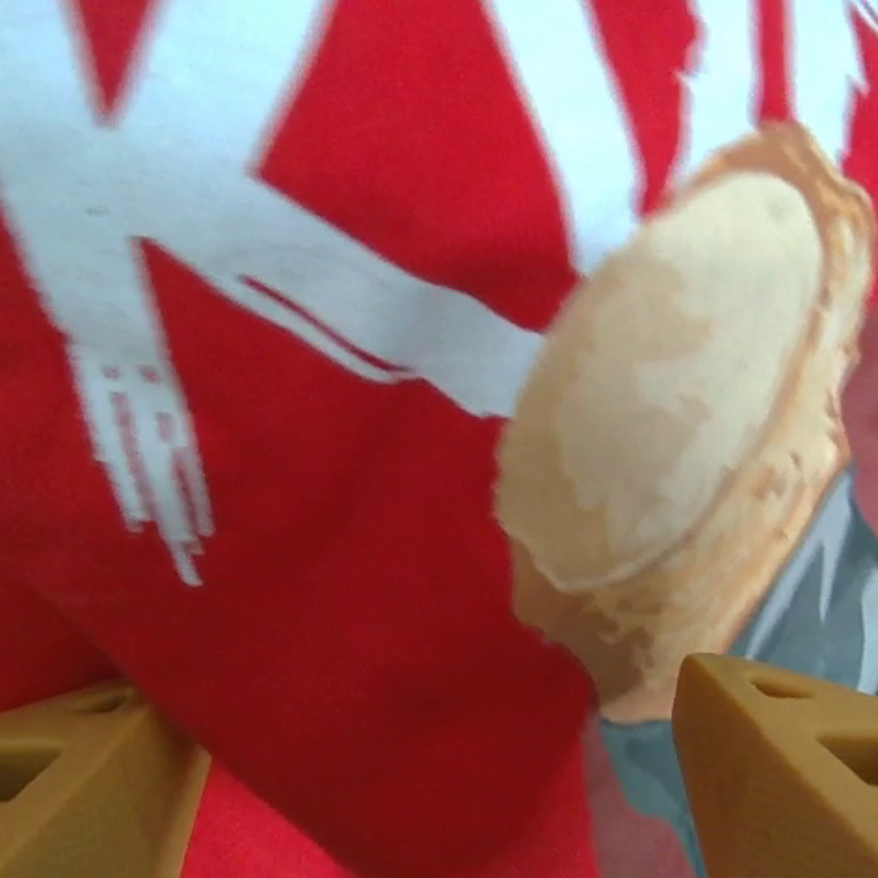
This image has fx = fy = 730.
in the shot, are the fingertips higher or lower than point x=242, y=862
higher

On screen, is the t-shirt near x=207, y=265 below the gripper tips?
no

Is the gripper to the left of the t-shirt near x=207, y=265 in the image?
no

